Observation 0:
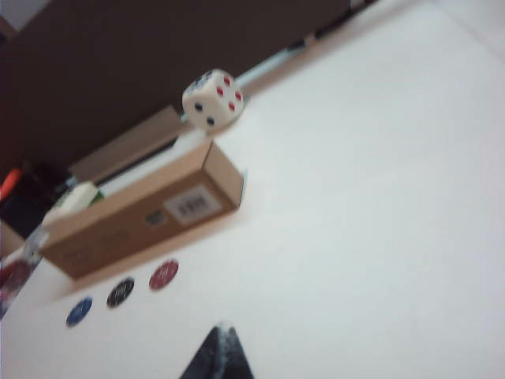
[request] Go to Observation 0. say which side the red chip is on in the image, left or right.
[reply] left
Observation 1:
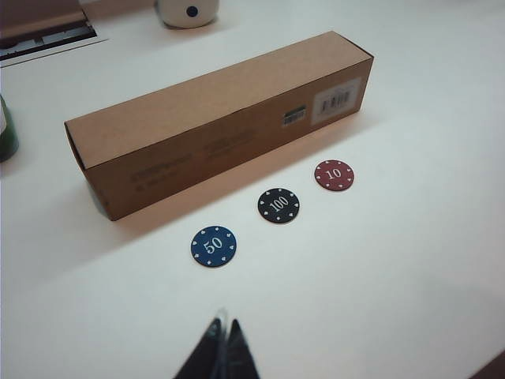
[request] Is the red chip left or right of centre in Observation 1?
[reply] right
